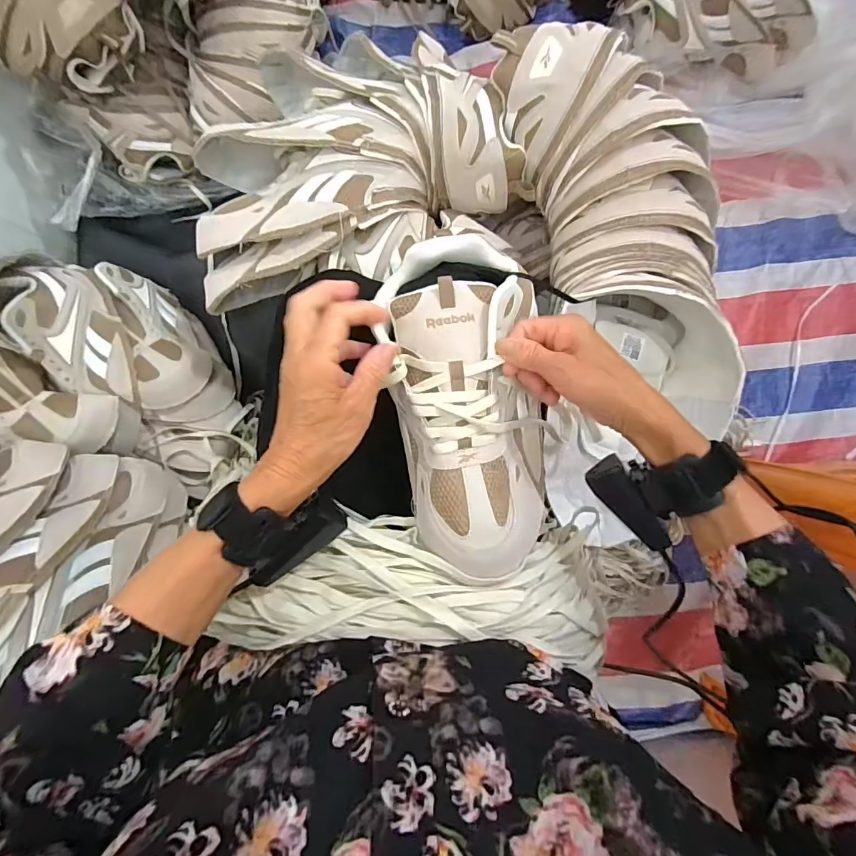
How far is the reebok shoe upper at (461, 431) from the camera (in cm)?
37.1
